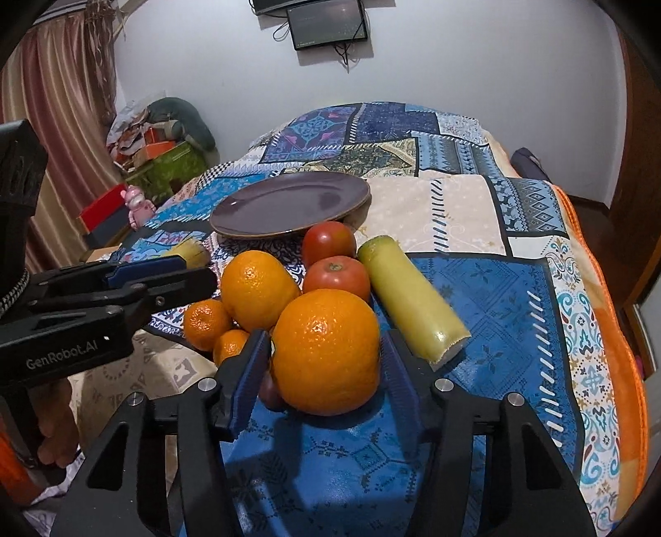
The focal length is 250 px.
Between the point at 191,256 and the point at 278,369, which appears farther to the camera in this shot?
the point at 191,256

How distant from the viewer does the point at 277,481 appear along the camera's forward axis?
0.098 metres

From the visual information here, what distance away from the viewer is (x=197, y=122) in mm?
1312

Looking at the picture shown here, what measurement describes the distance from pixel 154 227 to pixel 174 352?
1.043ft

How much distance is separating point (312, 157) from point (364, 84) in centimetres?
99.8

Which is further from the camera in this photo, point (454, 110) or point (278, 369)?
point (454, 110)

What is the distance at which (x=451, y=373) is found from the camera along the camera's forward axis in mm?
135

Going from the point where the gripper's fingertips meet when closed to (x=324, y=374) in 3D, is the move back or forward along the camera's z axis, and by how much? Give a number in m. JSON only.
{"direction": "back", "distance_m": 0.029}

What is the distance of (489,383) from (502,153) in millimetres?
639

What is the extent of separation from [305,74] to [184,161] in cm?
93.7

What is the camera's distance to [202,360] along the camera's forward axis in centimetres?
15.8

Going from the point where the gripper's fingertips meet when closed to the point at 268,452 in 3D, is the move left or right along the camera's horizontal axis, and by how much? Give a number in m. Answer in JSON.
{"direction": "left", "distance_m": 0.031}

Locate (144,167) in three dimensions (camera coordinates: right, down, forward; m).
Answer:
(-1.100, -0.657, 1.190)

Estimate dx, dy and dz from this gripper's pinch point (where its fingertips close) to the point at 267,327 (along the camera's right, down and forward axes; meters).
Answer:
(-0.036, -0.003, 0.027)

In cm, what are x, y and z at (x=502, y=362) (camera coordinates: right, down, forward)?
(11.6, 5.7, 12.9)

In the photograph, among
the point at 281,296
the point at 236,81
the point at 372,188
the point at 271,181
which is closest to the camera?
the point at 281,296

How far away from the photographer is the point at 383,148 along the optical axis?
0.481 meters

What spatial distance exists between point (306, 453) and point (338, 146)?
56.7cm

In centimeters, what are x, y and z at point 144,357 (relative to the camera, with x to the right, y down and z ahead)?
(-13.6, 6.3, 15.3)

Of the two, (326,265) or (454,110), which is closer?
(326,265)

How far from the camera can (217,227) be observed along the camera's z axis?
26.5 centimetres

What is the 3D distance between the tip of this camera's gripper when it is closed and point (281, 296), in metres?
0.044

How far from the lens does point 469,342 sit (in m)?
0.147

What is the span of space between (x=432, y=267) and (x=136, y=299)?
0.676 ft

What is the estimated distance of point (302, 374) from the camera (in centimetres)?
10.2

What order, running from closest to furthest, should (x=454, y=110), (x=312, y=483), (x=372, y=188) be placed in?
(x=312, y=483), (x=372, y=188), (x=454, y=110)

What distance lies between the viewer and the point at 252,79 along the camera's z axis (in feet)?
3.825
